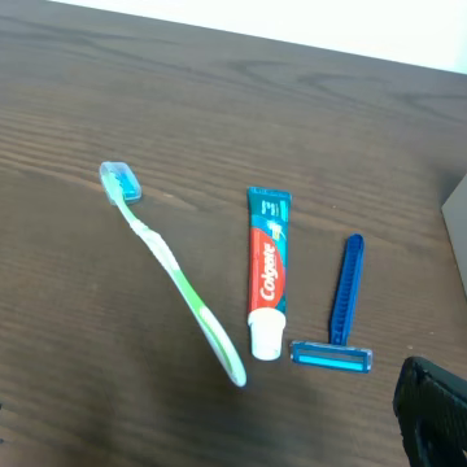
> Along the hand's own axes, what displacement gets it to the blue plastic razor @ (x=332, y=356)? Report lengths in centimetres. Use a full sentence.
The hand-frame displacement from the fingertips to the blue plastic razor @ (x=332, y=356) is 8.4 cm to the right, 9.7 cm down and 11.6 cm forward.
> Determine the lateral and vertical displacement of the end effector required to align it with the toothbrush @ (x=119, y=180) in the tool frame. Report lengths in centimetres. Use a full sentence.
To center the toothbrush @ (x=119, y=180) on the tool axis, the gripper moves 5.0 cm to the left and 3.2 cm down.
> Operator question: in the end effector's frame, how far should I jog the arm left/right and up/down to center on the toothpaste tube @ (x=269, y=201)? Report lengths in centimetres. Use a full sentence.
Aligning the claw with the toothpaste tube @ (x=269, y=201) in the gripper's own frame takes 6.2 cm to the right and 4.5 cm down.
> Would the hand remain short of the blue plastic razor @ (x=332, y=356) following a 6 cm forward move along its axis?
Yep.
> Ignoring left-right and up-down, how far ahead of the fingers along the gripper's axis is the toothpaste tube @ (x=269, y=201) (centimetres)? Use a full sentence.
For the fingertips to be even with the toothpaste tube @ (x=269, y=201), the arm must advance 22.5 cm.
